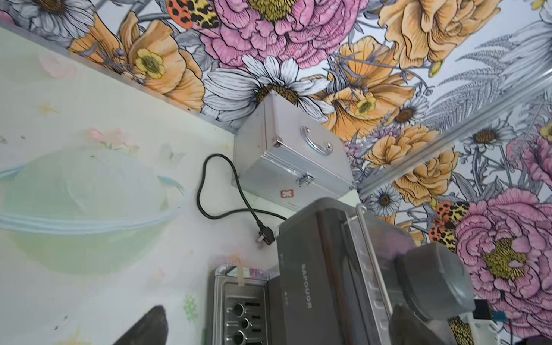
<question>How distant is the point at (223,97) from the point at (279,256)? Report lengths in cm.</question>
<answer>43.6 cm</answer>
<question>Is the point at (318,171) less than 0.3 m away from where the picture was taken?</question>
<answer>no</answer>
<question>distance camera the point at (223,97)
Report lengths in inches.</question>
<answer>24.3 in</answer>
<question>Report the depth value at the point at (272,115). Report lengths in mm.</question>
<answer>536 mm</answer>
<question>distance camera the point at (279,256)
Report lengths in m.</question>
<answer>0.294 m</answer>
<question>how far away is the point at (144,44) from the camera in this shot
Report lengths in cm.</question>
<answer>49.7 cm</answer>
